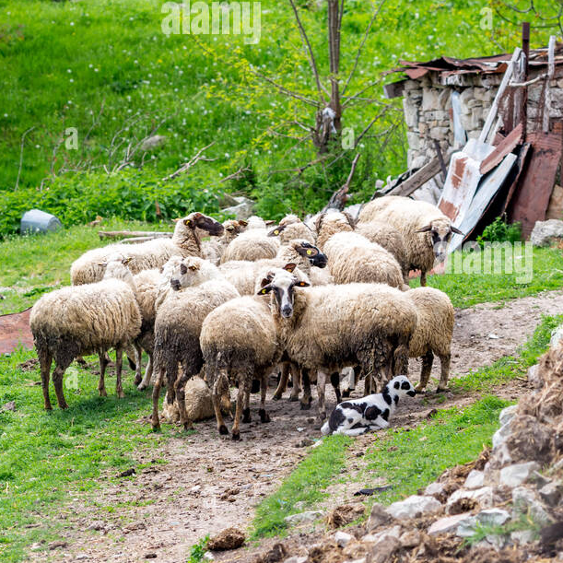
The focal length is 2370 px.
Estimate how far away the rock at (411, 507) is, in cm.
1250.0
